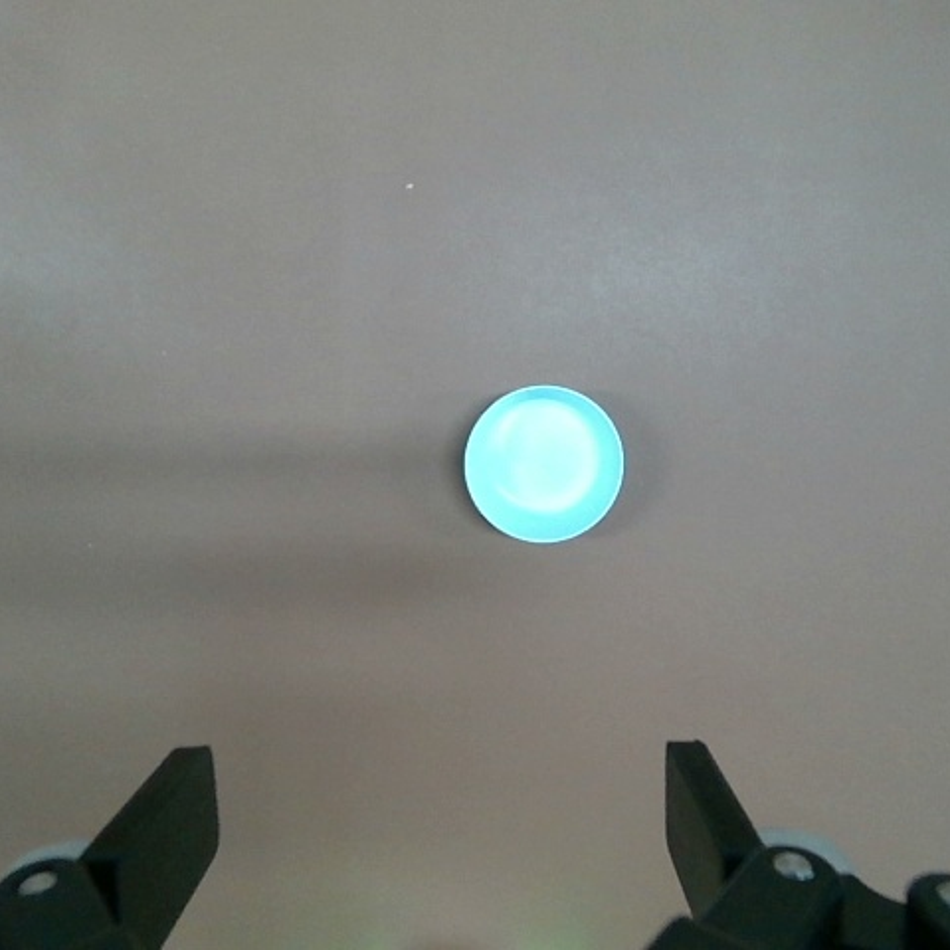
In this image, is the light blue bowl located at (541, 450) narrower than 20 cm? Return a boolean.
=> True
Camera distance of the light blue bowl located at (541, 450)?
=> ~61.7 cm.
